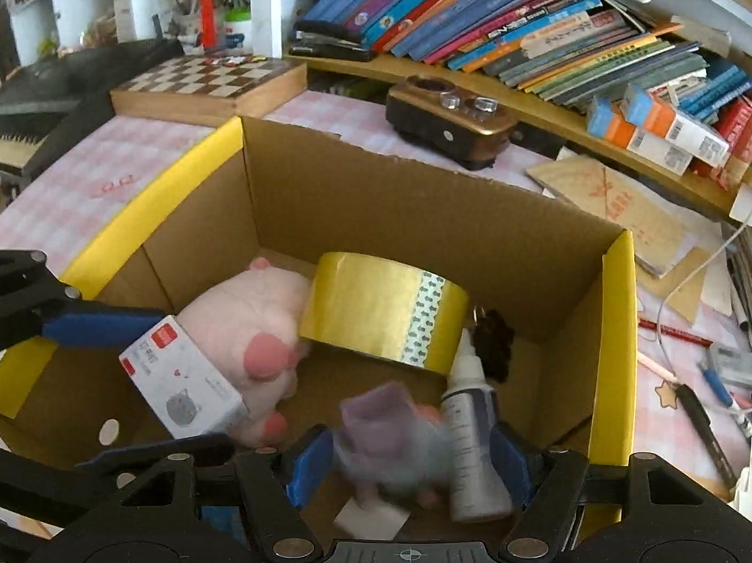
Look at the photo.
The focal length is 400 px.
the chessboard-the yellow tape roll closer to camera: yellow tape roll
the staple box seen at (184, 381) to the yellow tape roll seen at (382, 314) straight line (m): 0.086
physical length of the yellow tape roll (m): 0.074
the pale pink plush pig vs the brown cardboard box seen at (438, 207) closest: pale pink plush pig
